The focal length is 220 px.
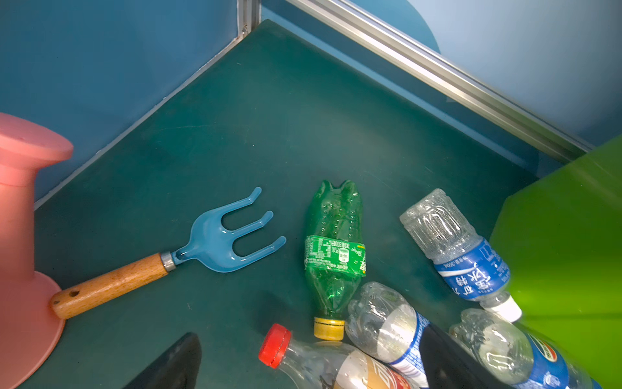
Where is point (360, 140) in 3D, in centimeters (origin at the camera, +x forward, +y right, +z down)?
(35.2, 8.6, -10.9)

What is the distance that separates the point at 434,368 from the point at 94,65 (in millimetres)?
383

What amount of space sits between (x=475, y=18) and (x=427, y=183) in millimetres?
222

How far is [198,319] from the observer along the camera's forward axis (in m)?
0.210

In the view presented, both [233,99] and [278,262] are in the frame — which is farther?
[233,99]

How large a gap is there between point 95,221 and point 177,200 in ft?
0.247

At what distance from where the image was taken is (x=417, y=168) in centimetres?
36.0

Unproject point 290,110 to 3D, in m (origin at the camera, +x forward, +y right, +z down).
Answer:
(0.339, -0.027, -0.148)

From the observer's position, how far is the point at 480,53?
334 millimetres

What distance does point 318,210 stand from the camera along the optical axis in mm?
243

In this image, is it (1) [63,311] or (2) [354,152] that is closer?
(1) [63,311]

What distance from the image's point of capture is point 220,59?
0.342m

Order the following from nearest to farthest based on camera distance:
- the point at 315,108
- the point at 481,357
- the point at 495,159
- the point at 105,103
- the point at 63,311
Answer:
the point at 63,311, the point at 481,357, the point at 105,103, the point at 315,108, the point at 495,159

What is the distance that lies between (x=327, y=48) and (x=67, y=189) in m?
0.435

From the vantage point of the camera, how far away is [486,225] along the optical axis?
34.8 cm

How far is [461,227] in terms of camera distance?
0.252m

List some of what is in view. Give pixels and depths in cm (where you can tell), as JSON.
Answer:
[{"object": "blue hand rake", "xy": [201, 249], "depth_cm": 22.5}, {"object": "green bottle", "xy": [333, 256], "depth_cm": 22.5}, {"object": "red-capped clear bottle", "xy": [336, 365]}, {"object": "pink watering can", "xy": [20, 236]}]

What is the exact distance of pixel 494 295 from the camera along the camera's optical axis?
24.6 cm
